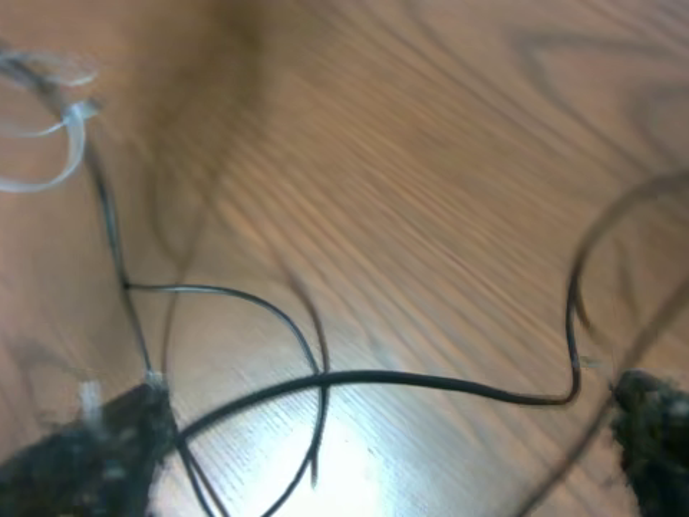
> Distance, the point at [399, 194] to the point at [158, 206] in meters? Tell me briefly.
Just about 0.223 meters.
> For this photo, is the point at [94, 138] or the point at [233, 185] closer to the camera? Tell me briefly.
The nearer one is the point at [233, 185].
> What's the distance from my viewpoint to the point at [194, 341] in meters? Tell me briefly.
0.392 meters or so.
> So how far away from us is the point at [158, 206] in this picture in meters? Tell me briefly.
0.428 meters.
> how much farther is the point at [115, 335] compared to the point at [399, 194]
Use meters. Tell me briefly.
I'd say 0.077 meters.
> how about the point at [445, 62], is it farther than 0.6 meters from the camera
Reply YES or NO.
NO
